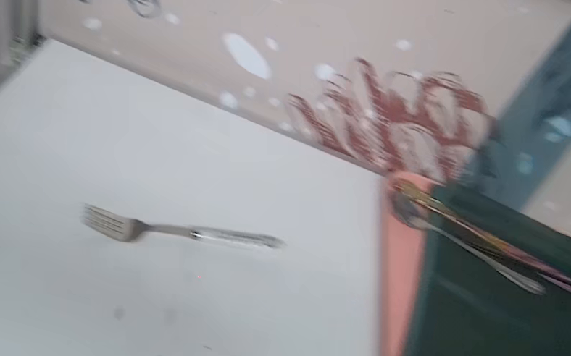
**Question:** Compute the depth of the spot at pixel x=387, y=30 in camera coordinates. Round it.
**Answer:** Approximately 51 cm

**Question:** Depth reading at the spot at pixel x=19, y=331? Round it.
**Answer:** Approximately 32 cm

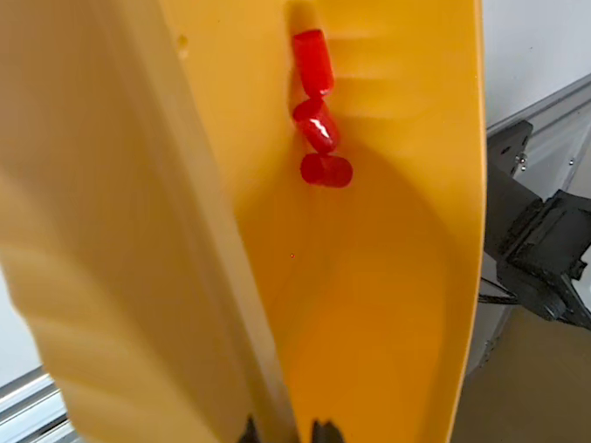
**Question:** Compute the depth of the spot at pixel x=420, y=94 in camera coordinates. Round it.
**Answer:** Approximately 23 cm

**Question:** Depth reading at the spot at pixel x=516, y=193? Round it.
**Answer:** Approximately 49 cm

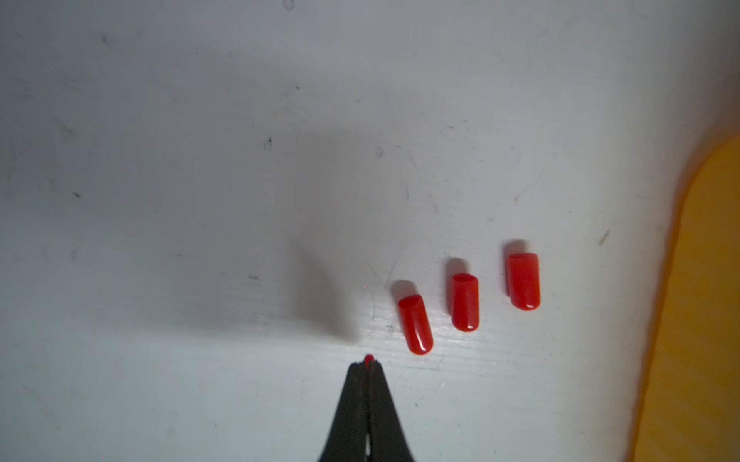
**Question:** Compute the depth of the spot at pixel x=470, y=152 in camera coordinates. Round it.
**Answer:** Approximately 11 cm

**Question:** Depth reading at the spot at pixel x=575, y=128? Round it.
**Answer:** Approximately 11 cm

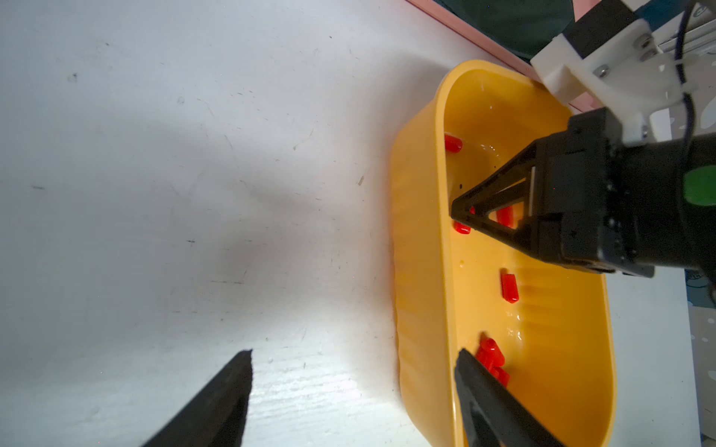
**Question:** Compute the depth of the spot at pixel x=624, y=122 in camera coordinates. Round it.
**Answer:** Approximately 13 cm

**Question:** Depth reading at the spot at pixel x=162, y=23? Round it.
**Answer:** Approximately 14 cm

